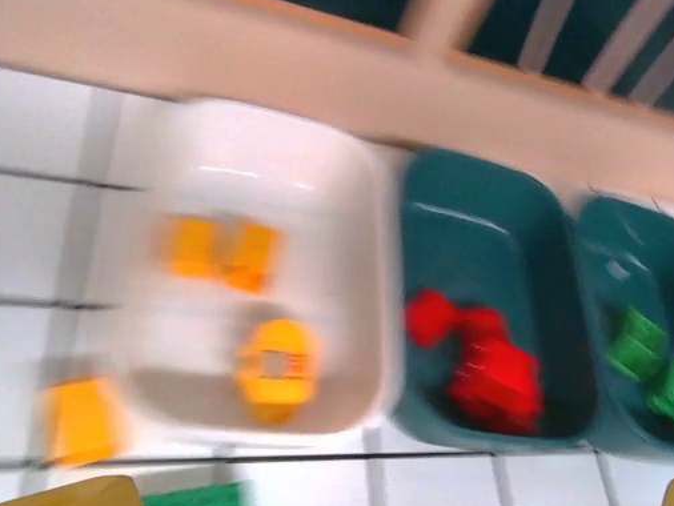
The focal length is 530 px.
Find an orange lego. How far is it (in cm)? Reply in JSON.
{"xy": [85, 428], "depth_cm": 27.8}
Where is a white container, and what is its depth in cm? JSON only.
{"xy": [293, 175], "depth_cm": 42.6}
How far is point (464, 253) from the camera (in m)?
0.476
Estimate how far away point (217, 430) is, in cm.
27.0
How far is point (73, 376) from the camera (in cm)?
31.6
